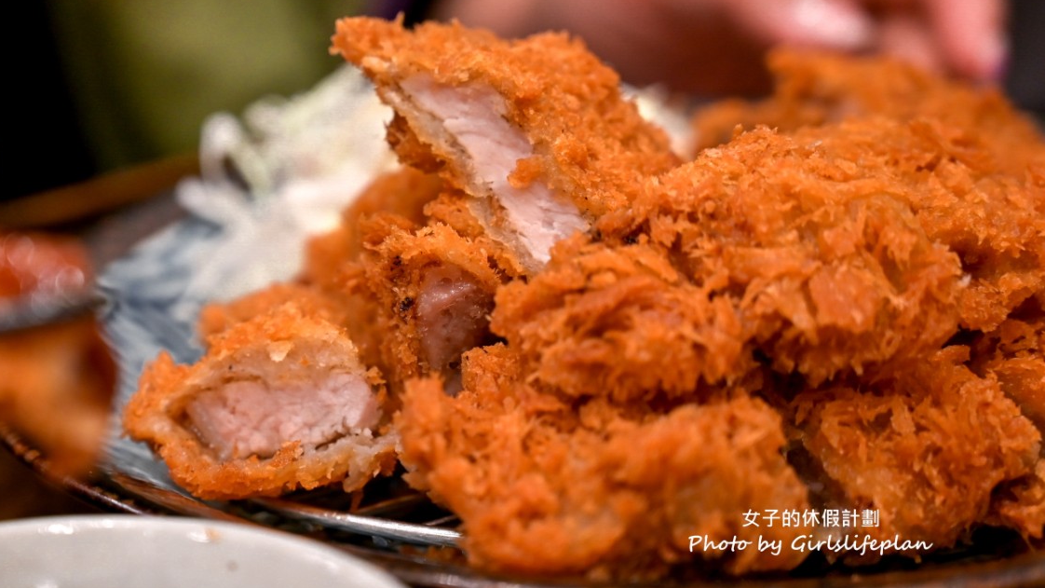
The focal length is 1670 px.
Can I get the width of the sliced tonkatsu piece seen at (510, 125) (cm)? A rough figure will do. ~3 centimetres.
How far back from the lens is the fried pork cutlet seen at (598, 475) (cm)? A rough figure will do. ~27 centimetres.
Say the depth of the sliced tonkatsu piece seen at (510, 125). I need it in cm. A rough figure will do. ~31 centimetres.
